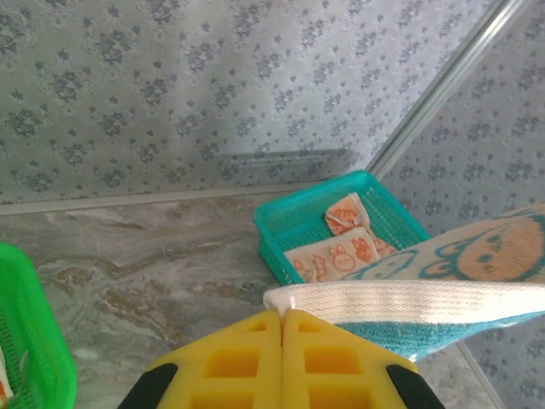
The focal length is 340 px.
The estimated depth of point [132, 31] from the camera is 431 millimetres.
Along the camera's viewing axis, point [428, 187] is 817 millimetres out.
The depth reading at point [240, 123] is 631 millimetres.
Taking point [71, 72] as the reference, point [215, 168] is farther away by 265 millimetres.
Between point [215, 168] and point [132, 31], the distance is 318 millimetres.
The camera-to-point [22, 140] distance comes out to 490 millimetres.
